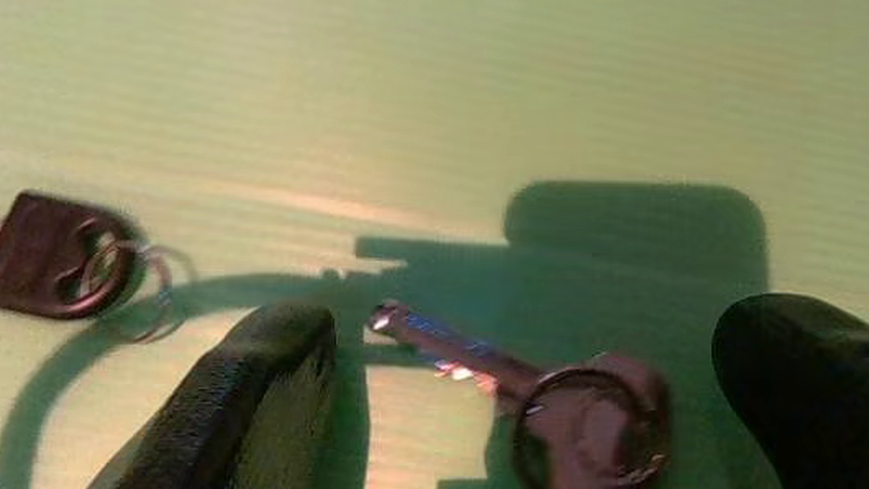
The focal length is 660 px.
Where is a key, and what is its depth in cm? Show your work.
Position in the image: (33, 255)
Edge pixels: (33, 313), (57, 199)
Size in pixels = sqrt((57 - 33)^2 + (313 - 199)^2) = 116 px
Physical size: about 2.0 cm
Distance from the camera = focal length * physical size / size in pixels = 660 * 2.0 / 116 = 11.4 cm
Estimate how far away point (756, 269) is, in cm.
12.1
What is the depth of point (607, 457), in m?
0.102
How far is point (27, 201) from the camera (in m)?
0.110
